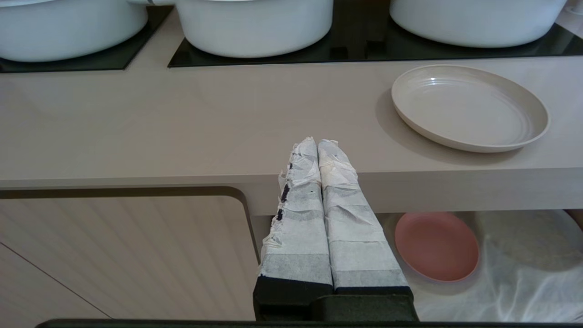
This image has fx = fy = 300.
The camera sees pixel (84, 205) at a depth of 399 mm.
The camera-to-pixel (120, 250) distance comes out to 474 mm.
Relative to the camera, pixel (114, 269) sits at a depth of 519 mm.
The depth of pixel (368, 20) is 650 mm.
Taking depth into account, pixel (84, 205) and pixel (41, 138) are 124 mm apart.
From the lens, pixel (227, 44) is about 529 mm away.
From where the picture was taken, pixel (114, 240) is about 454 mm away.
